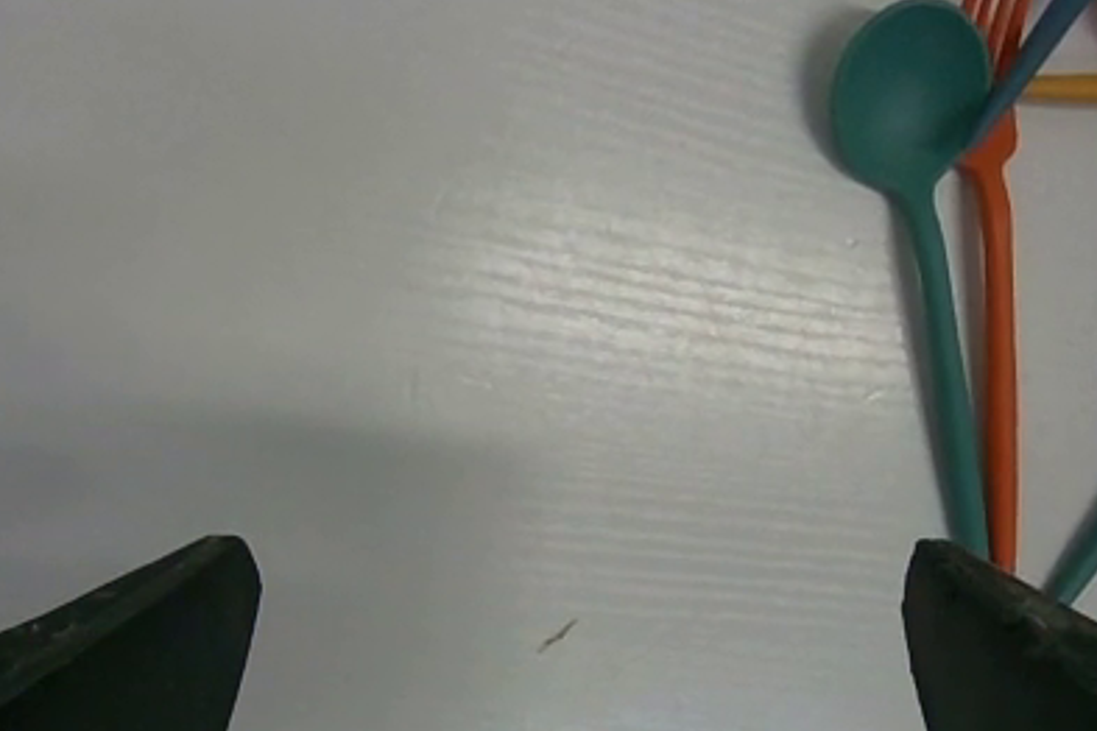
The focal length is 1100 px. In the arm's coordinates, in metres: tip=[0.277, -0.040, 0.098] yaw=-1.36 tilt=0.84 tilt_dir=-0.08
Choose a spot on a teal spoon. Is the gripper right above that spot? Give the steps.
Teal spoon: pixel (916, 76)
Where the gripper would land: (455, 473)
Error right in the image ≈ 0.108 m
Error up in the image ≈ 0.092 m
Image right, in the arm's axes = (cos(yaw), sin(yaw)) = (cos(-1.36), sin(-1.36)) = (0.209, -0.978)
Image up, in the arm's axes = (-sin(yaw), cos(yaw)) = (0.978, 0.209)
Move = error right · image right + error up · image up = 0.108 · (0.209, -0.978) + 0.092 · (0.978, 0.209) = (0.113, -0.086) m
New position = tip + move = (0.277, -0.040) + (0.113, -0.086) = (0.390, -0.126) m
Length of the move = √(0.113² + (-0.086)²) = 0.142 m
Lined up (within 0.02 m)? 0.142 ≥ 0.02, so no
